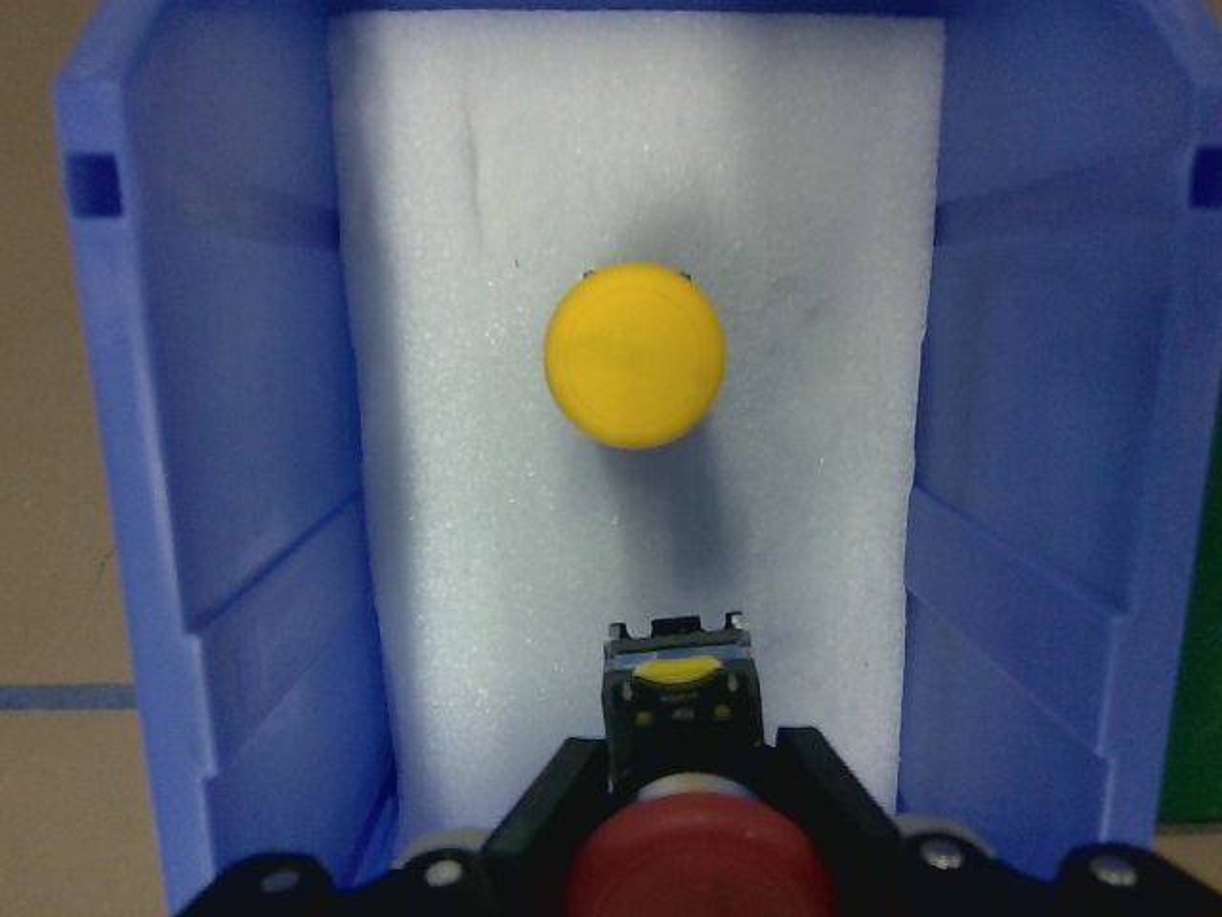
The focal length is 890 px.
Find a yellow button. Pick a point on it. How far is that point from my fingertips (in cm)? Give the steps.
Where the fingertips would meet: at (684, 779), depth ≈ 16.0 cm
Yellow button: at (634, 352), depth ≈ 18.4 cm
Ahead = object depth − fingertip depth = 18.4 − 16.0 = 2.4 cm
Right of the fingertips ≈ -0.9 cm
Down from the fingertips ≈ -8.0 cm
Total distance = √(ahead² + right² + down²) = √(2.4² + (-0.9)² + (-8.0)²) = 8.4 cm
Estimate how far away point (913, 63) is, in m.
0.25
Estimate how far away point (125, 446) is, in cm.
15.9
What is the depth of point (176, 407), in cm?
16.6
